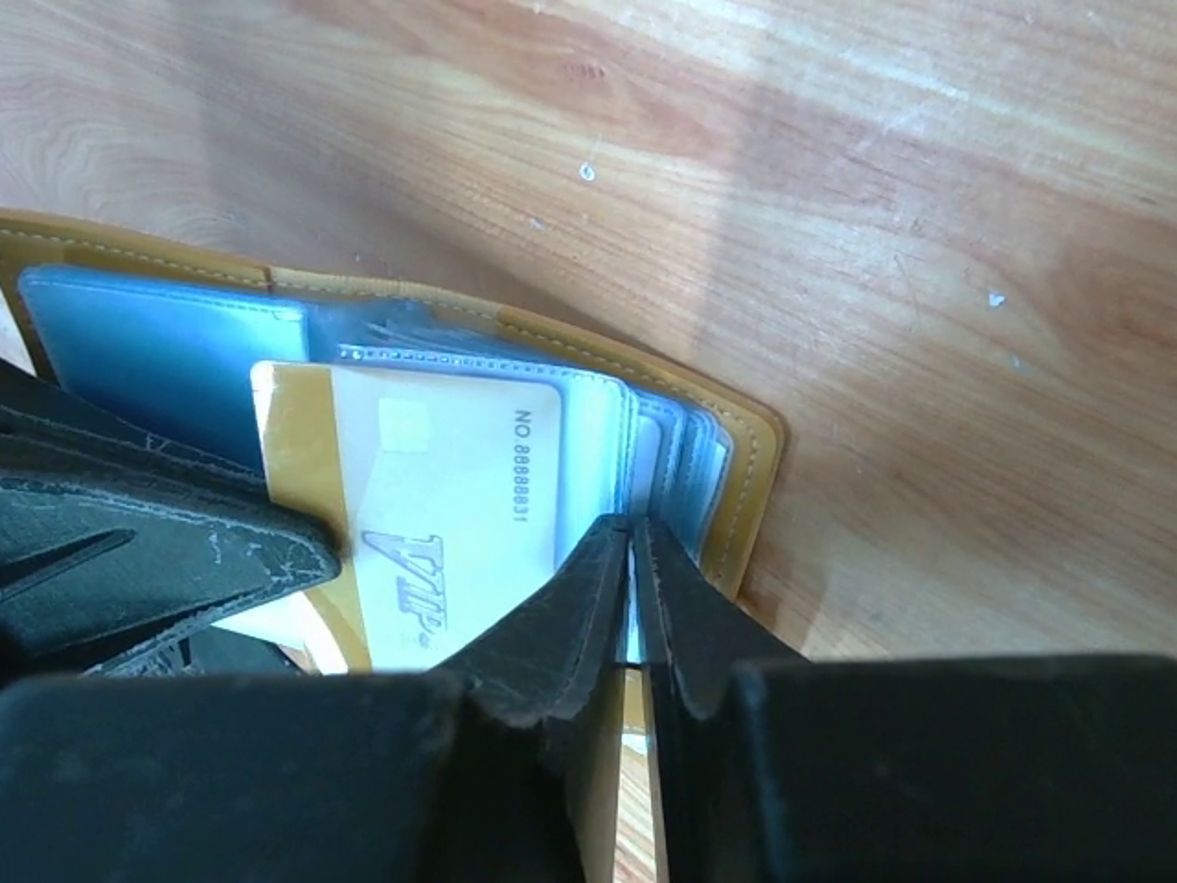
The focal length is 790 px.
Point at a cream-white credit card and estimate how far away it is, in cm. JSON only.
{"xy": [447, 440], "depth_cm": 14.3}
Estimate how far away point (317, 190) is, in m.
0.182
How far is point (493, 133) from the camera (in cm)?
14.2
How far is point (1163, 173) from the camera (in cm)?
8.6
